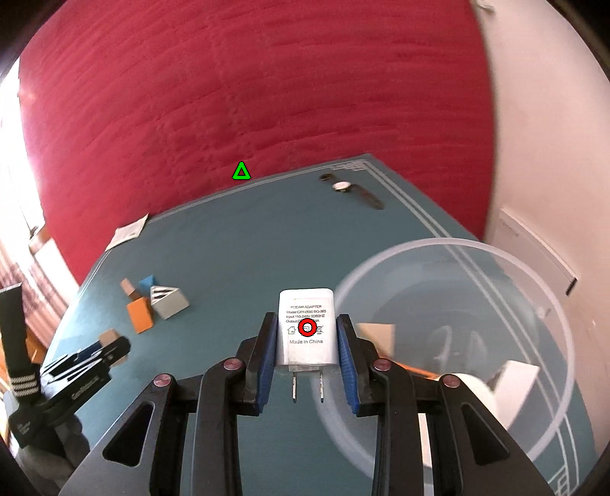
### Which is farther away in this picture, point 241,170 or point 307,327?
My answer is point 241,170.

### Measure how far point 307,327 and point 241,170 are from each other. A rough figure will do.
528 mm or so.

